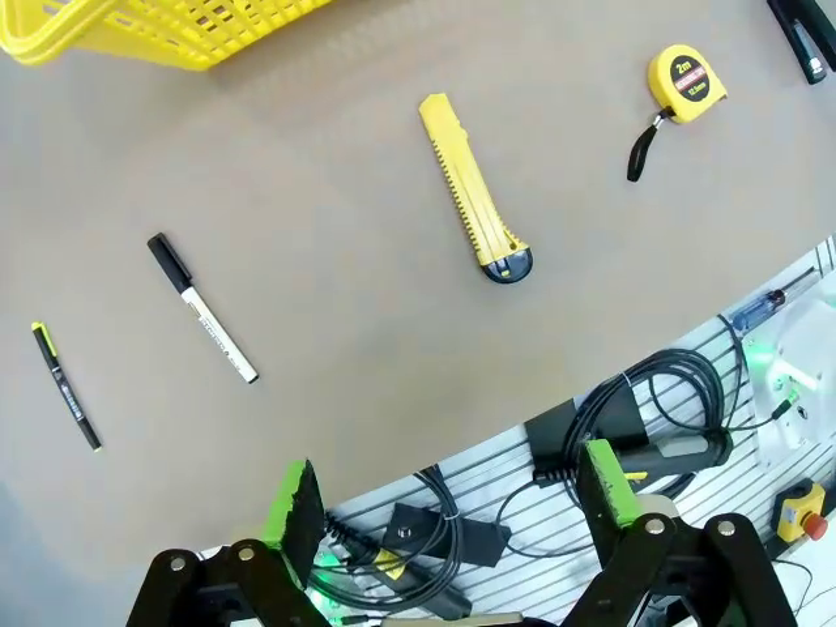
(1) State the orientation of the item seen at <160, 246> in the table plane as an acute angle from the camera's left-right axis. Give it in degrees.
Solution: 56 deg.
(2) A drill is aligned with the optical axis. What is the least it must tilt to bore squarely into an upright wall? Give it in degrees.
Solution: 79 deg.
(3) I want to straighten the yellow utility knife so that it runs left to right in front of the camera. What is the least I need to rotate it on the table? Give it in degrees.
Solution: 62 deg.
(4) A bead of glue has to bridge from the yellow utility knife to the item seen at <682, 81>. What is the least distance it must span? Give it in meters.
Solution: 0.097m.
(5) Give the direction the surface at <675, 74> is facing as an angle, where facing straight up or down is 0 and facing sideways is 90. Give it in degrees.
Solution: 2 deg.
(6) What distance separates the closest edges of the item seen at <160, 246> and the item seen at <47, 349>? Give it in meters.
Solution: 0.149m.
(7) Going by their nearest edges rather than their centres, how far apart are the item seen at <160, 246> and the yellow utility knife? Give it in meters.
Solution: 0.185m.
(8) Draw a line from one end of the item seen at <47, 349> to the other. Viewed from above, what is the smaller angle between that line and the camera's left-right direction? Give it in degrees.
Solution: 68 deg.
